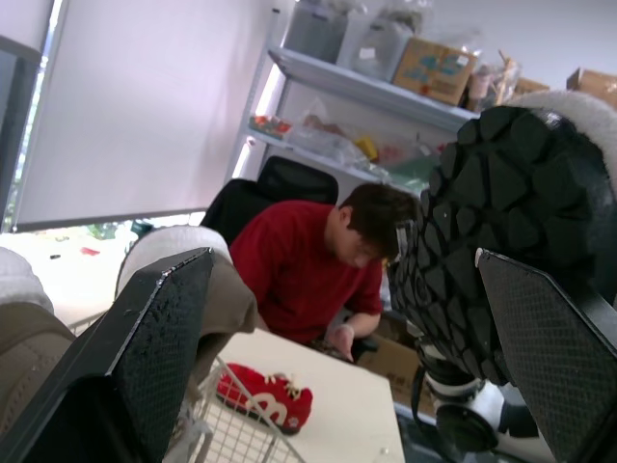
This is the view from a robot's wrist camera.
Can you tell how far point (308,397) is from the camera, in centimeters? roughly 56.6 centimeters
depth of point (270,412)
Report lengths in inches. roughly 21.4 inches
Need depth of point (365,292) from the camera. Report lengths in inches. roughly 48.1 inches
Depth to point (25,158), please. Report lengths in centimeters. roughly 84.6 centimeters
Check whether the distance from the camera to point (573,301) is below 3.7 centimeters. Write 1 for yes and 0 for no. 0
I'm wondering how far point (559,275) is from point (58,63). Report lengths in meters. roughly 1.128 meters
